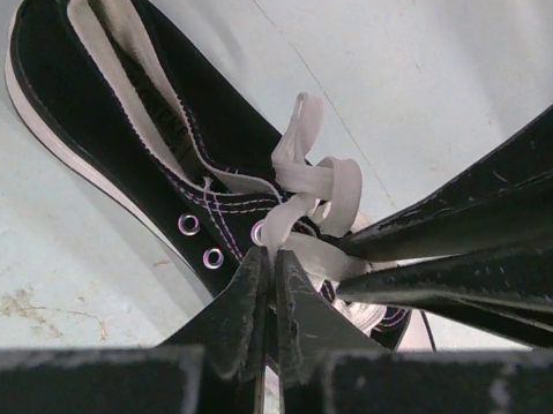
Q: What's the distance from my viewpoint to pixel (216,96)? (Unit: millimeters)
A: 186 millimeters.
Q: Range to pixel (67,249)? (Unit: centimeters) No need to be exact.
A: 19 centimeters.
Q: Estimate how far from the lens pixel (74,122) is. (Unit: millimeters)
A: 161 millimeters.
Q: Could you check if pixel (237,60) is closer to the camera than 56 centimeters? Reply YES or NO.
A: YES.
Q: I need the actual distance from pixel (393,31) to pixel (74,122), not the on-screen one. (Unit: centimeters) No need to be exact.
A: 19 centimeters.
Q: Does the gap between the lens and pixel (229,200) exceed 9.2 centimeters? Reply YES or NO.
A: YES.
